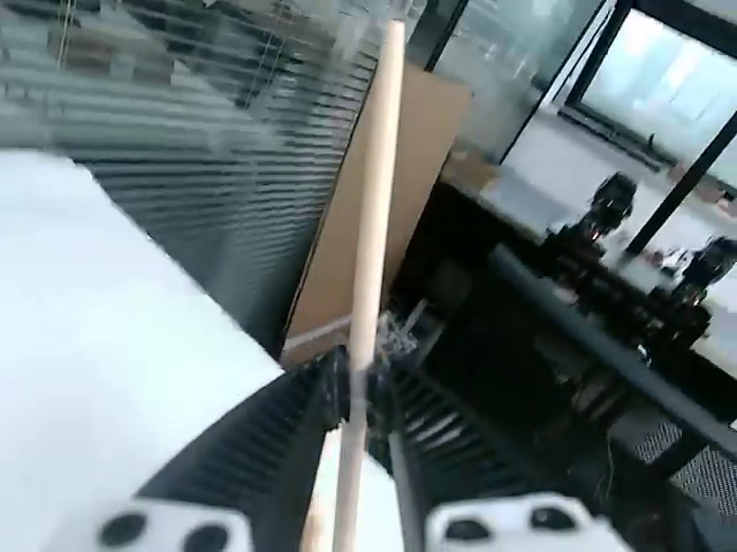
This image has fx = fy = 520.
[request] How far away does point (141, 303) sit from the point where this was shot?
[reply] 51.3 cm.
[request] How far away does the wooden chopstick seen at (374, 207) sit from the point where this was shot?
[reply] 13.6 cm.
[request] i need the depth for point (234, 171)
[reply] 97.1 cm.
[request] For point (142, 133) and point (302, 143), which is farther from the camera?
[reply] Point (302, 143).
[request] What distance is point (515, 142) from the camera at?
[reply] 214.2 cm.
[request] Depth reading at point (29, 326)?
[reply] 43.4 cm.
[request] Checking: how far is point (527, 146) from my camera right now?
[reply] 212.9 cm.
